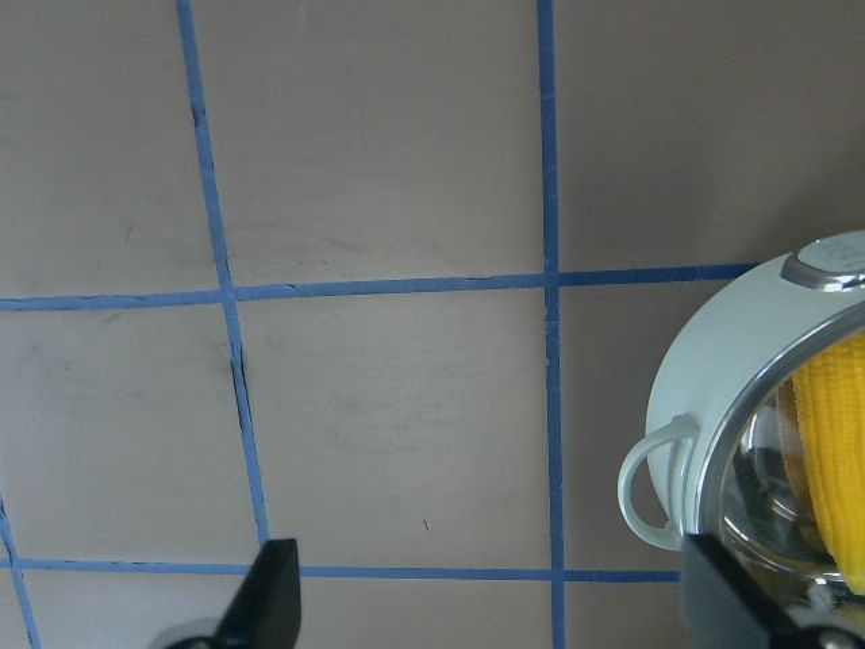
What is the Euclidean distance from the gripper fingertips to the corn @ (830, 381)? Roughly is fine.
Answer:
0.27 m
